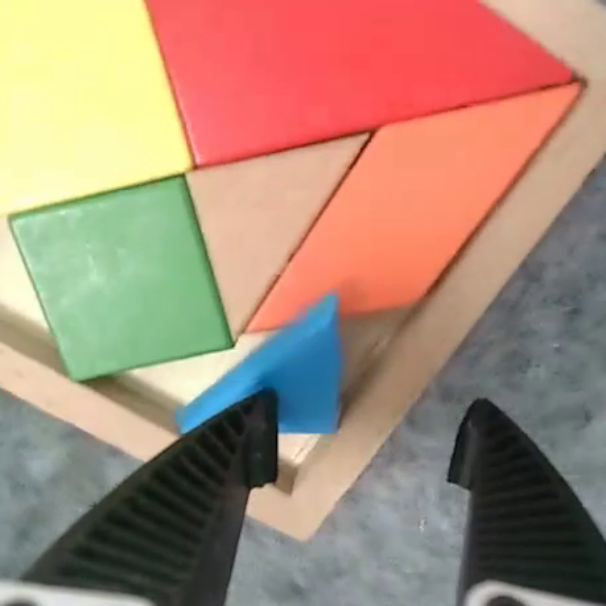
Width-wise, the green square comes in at 3.6 centimetres.
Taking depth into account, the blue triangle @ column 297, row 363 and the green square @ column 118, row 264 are 4.2 centimetres apart.
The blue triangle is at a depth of 12.4 centimetres.
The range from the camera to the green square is 12.0 centimetres.
